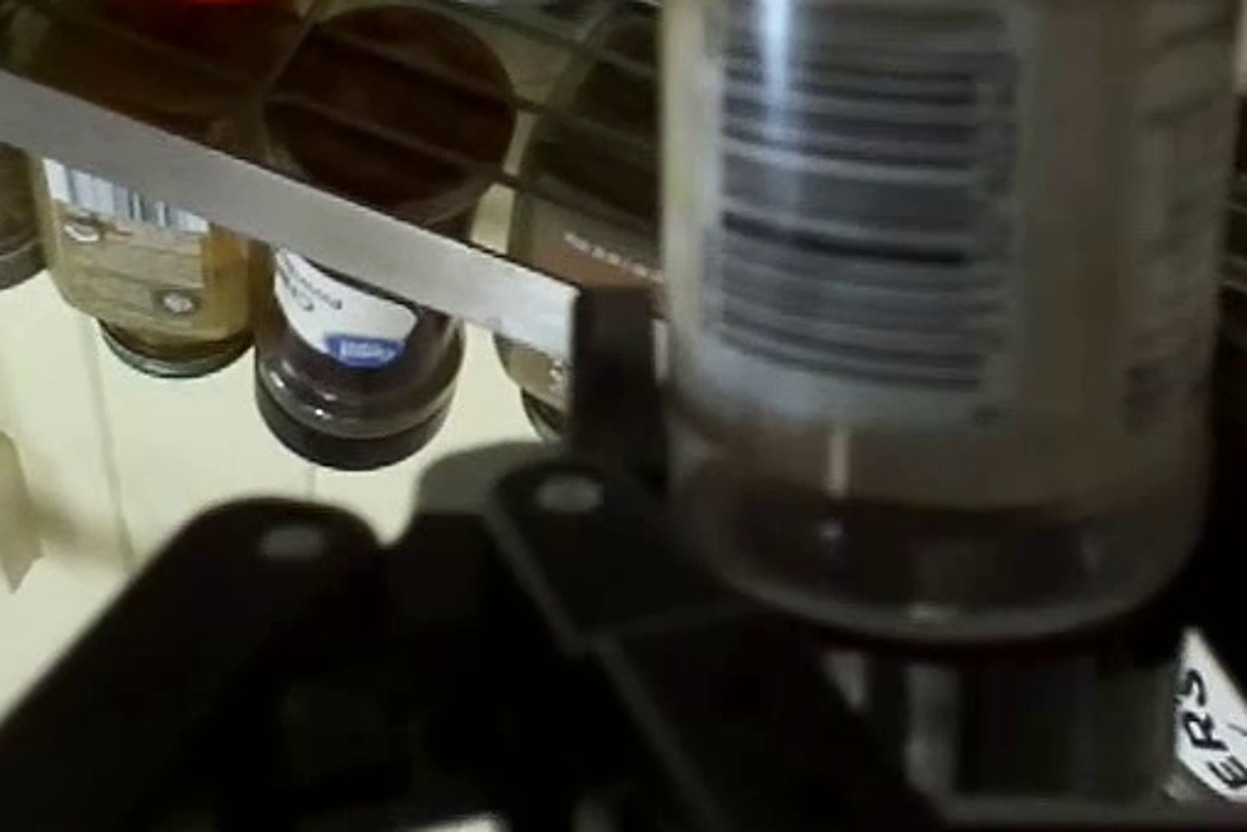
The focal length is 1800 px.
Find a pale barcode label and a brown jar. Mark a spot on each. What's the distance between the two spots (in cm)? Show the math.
Pale barcode label: pixel (855, 246), depth ~ 12.4 cm
Brown jar: pixel (158, 55), depth ~ 35.5 cm
Difference across the image ~ 10.4 cm
Depth difference = 35.5 - 12.4 = 23.1 cm
Distance = sqrt(difference across the image**2 + depth difference**2) = sqrt(10.4**2 + 23.1**2) = 25.3 cm
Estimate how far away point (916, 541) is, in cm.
13.0
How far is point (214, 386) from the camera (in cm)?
60.8
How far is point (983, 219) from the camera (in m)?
0.121
